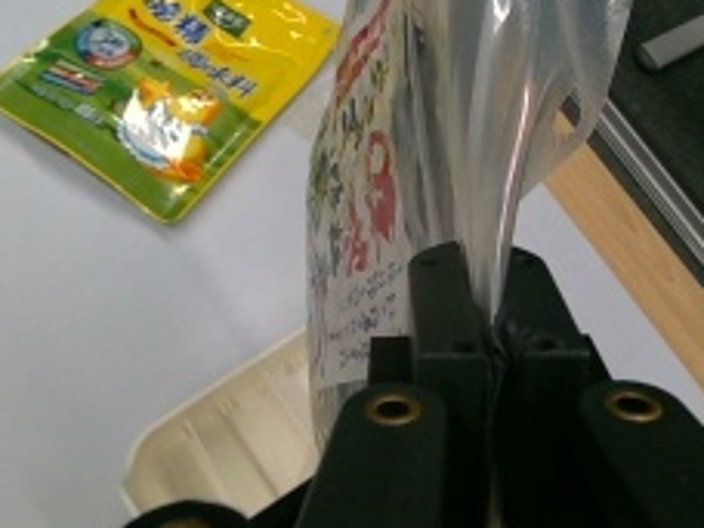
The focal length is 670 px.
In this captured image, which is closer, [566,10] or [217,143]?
[566,10]

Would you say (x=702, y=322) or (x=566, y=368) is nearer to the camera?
(x=566, y=368)

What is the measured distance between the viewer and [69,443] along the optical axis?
403 millimetres

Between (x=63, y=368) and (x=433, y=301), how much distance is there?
37.8cm

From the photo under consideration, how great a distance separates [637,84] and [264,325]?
1340 mm

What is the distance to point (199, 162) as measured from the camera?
458 millimetres

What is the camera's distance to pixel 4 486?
39.1 cm

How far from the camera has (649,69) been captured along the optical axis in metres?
1.49

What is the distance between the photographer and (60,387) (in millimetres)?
412

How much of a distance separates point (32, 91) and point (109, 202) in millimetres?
85

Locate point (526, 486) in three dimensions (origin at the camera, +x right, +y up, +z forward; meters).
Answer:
(0.021, -0.026, 0.078)

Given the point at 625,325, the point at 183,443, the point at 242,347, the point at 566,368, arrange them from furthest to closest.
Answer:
1. the point at 625,325
2. the point at 242,347
3. the point at 183,443
4. the point at 566,368

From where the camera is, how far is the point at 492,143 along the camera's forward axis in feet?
0.31

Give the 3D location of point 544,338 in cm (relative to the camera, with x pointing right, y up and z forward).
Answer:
(2.3, -0.9, 7.9)

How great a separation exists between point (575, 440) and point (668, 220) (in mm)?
1459

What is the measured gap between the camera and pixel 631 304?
1.644 feet

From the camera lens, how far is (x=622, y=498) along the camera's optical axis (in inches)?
2.26

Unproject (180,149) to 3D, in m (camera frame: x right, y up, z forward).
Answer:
(-0.112, 0.076, 0.454)

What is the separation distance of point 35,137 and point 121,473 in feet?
0.74

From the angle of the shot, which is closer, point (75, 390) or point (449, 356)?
point (449, 356)

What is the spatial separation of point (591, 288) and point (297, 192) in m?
0.23

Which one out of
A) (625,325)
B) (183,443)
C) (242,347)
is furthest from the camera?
(625,325)

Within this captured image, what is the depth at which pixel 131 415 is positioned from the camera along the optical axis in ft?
1.36
